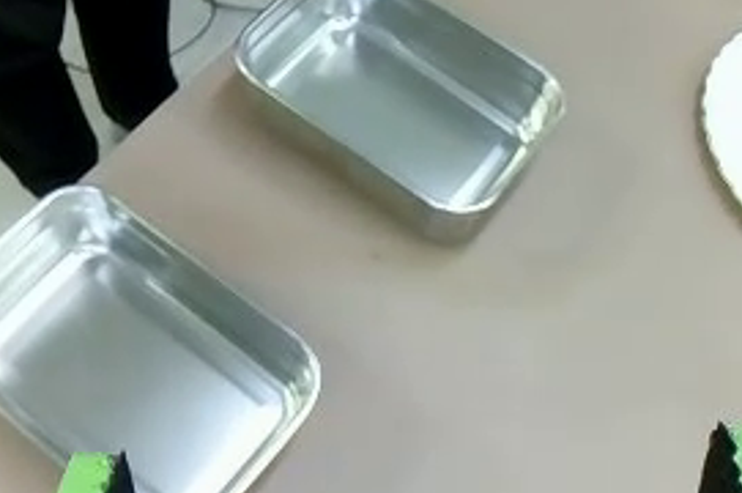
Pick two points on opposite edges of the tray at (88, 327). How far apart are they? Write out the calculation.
Real size ≈ 12.8 cm
Opposite edges: (50, 451), (198, 264)
Size in pixels = √((198 − 50)² + (451 − 264)²) = 238 px
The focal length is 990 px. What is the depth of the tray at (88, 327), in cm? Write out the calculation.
Depth = focal length × real size ÷ size in pixels = 990 × 12.8 ÷ 238 = 53.2 cm
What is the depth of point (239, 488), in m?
0.47
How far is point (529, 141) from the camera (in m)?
0.60
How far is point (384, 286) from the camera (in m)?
0.58
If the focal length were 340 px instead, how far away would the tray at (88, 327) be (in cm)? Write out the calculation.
Depth = focal length × real size ÷ size in pixels = 340 × 12.8 ÷ 238 = 18.3 cm
